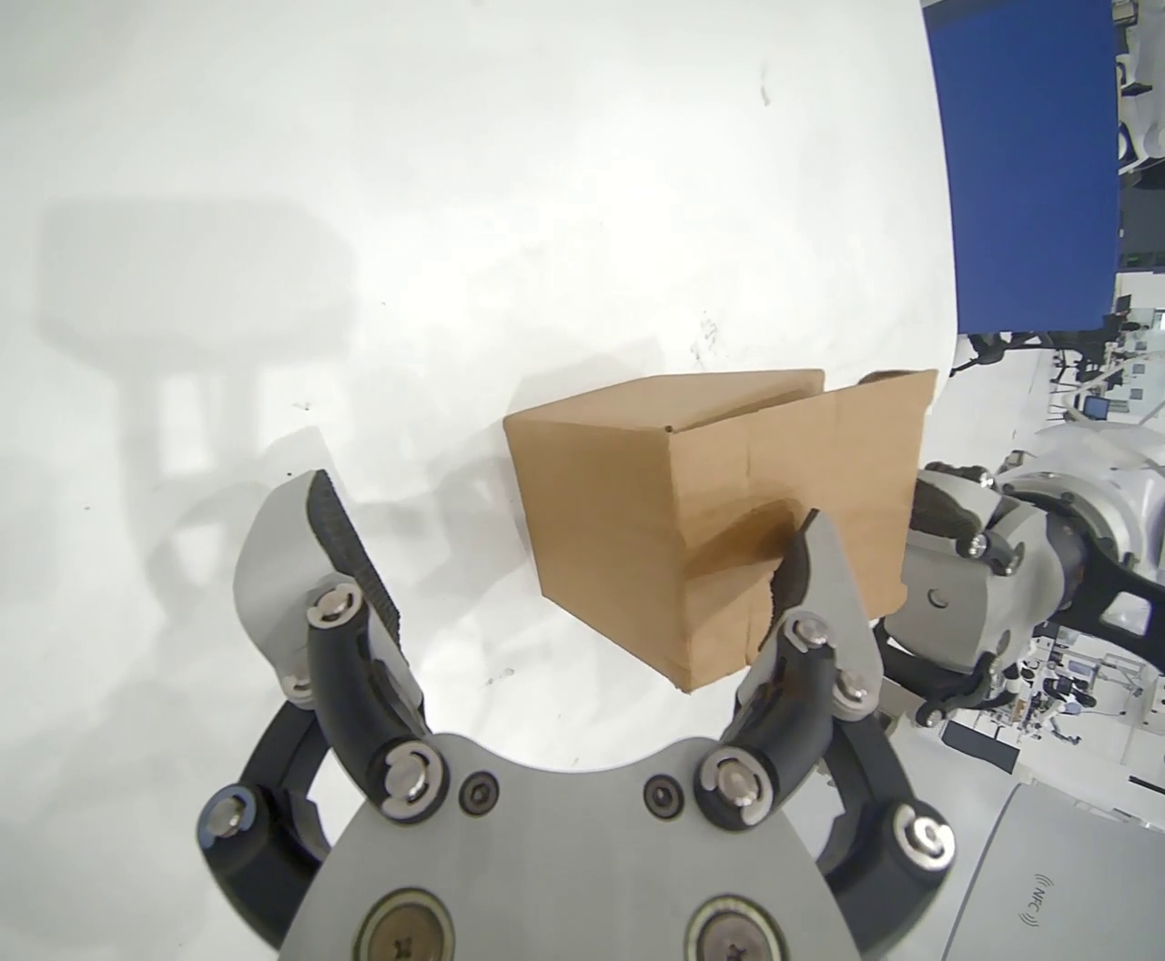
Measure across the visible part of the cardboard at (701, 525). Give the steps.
True span ≈ 13.5 cm
Edge pixels: (536, 564), (914, 477)
Span in the image = sqrt((914 - 536)^2 + (564 - 477)^2) = 388 px
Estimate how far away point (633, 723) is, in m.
0.247
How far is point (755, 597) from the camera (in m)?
0.126
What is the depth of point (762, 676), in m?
0.078
